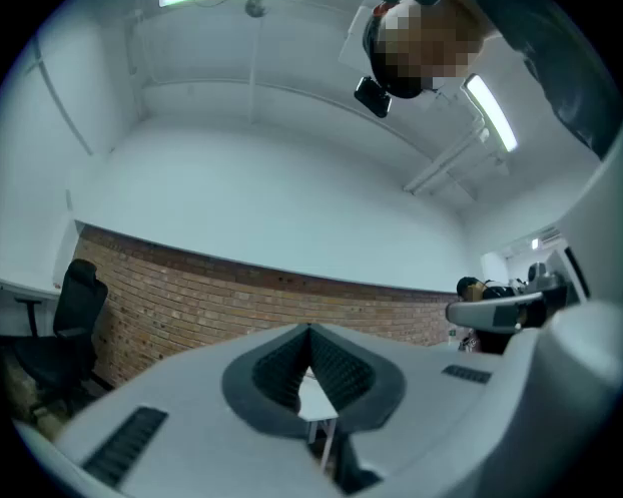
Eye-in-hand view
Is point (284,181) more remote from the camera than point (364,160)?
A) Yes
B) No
B)

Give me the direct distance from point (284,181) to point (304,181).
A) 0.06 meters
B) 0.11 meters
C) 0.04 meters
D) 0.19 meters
D)

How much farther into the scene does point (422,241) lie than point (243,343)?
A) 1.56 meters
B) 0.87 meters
A)

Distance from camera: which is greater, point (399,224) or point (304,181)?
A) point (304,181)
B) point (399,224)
B)

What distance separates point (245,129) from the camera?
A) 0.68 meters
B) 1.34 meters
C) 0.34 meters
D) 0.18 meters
B)

